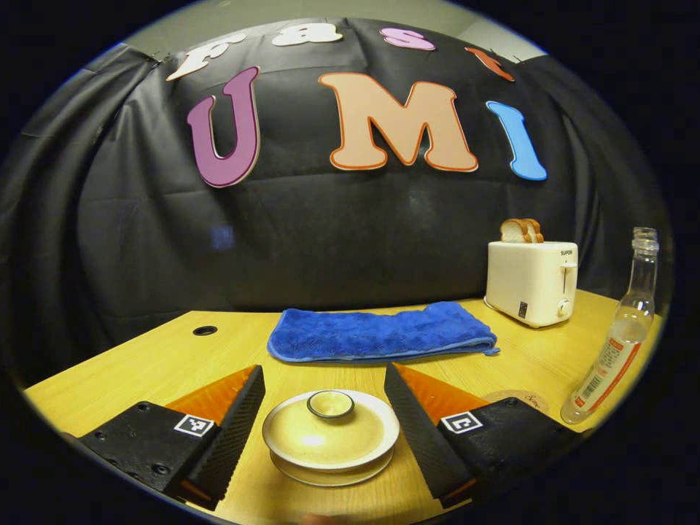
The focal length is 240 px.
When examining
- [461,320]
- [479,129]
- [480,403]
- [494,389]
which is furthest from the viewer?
[479,129]

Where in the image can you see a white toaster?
(531, 281)

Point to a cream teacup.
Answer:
(331, 456)

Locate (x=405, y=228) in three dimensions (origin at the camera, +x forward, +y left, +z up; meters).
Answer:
(0.470, -0.115, 0.079)

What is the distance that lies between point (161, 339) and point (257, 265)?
0.914 feet

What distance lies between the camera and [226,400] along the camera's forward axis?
3.36 inches

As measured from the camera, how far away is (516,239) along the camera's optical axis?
0.373m

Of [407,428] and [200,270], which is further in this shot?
[200,270]

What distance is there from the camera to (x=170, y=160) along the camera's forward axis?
418mm

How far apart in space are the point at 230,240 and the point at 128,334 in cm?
45.1

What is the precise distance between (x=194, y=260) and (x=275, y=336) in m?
0.341

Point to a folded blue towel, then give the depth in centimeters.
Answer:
[378, 332], 31.1 centimeters

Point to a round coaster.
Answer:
(523, 396)

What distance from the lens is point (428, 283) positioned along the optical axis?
49.6 centimetres

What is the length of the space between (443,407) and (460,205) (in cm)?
47.8

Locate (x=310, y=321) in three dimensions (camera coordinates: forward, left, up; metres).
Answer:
(0.371, 0.064, -0.112)

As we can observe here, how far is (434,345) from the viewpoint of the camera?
265mm

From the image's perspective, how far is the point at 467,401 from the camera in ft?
0.284

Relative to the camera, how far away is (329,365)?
0.915 ft

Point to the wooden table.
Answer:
[149, 364]

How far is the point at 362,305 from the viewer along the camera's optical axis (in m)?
0.508

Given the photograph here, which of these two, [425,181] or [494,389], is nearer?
[494,389]
